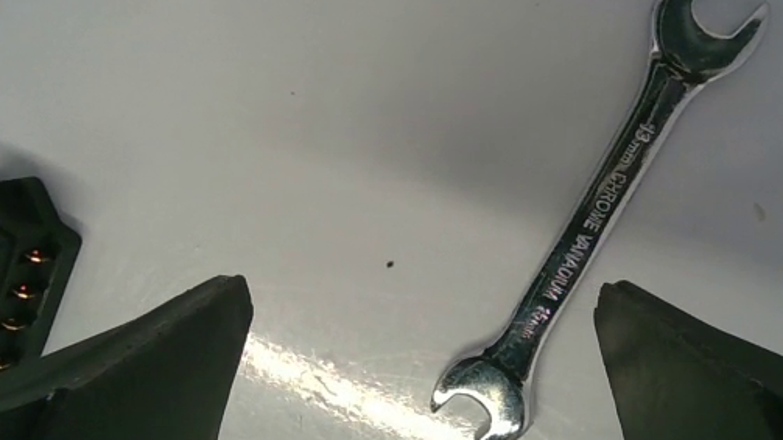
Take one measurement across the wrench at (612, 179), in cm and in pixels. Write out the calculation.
Real size ~ 13.0 cm
Edge pixels: (478, 404), (703, 29)
Size in the image = sqrt((703 - 478)**2 + (404 - 29)**2) = 437 px
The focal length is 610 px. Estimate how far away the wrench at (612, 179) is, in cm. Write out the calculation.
Distance from the camera = focal length * real size / size in the image = 610 * 13.0 / 437 = 18.1 cm
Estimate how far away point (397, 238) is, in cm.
19.8
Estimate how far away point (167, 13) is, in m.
0.205
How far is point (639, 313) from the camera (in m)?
0.122
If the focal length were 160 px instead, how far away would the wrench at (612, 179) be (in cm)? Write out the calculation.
Distance from the camera = focal length * real size / size in the image = 160 * 13.0 / 437 = 4.8 cm
